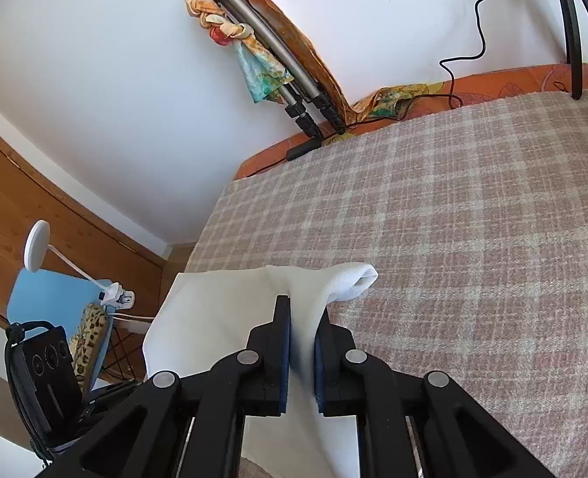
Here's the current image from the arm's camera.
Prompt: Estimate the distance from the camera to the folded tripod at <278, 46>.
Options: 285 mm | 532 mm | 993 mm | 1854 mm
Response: 285 mm

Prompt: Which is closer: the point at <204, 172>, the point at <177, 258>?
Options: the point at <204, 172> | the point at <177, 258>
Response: the point at <204, 172>

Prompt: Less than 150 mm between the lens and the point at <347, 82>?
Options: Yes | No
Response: No

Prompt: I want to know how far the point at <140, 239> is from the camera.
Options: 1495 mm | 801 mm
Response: 1495 mm

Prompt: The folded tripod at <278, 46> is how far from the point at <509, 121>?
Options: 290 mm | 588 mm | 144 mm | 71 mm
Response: 290 mm

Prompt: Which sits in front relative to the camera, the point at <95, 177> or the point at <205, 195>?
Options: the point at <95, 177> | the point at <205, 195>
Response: the point at <205, 195>

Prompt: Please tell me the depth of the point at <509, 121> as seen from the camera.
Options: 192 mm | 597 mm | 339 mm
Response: 192 mm

